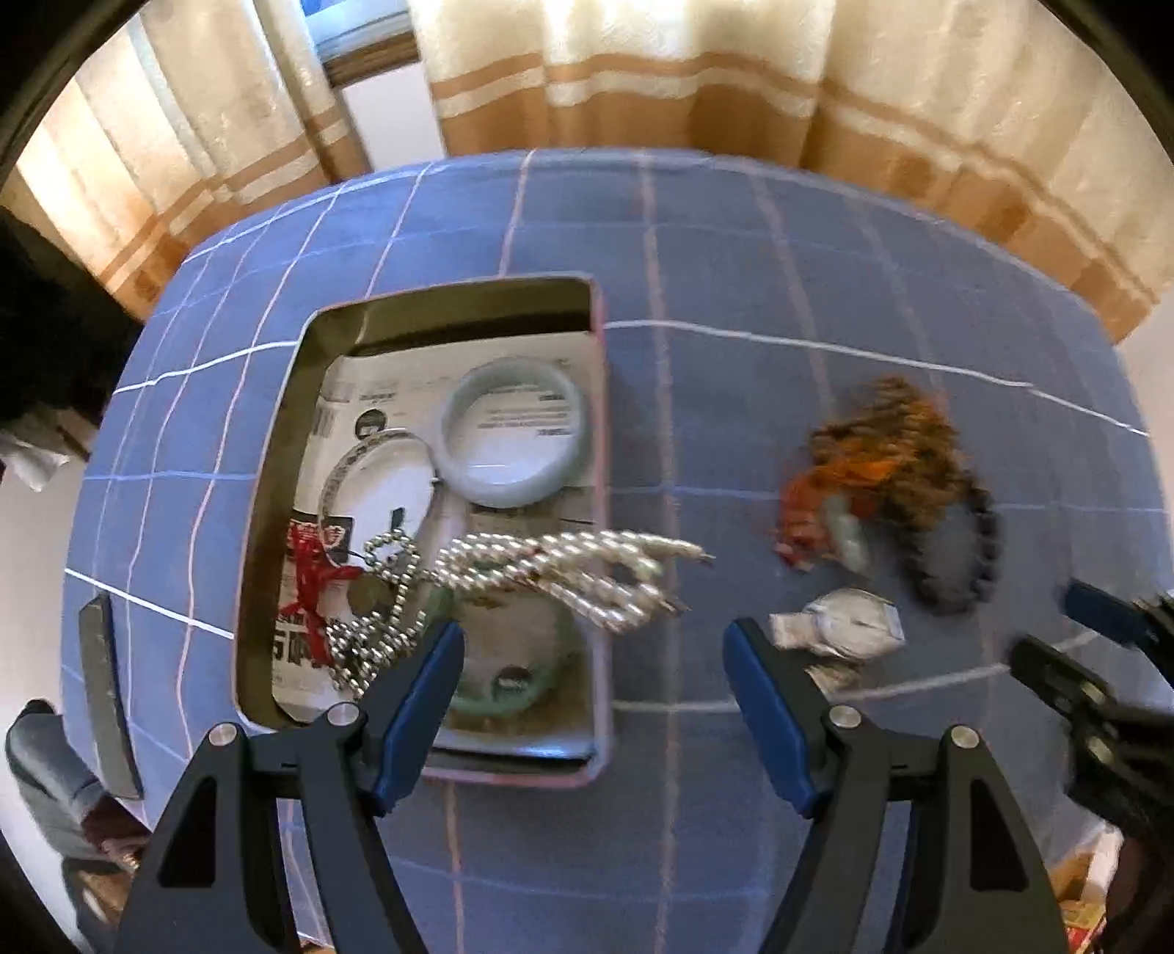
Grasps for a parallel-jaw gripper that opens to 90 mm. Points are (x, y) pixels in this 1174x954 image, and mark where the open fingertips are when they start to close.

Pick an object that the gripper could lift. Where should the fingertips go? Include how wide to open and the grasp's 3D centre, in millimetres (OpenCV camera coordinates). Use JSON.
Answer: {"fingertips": [[853, 401], [950, 514]], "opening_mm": 80, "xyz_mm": [160, -24, 189]}

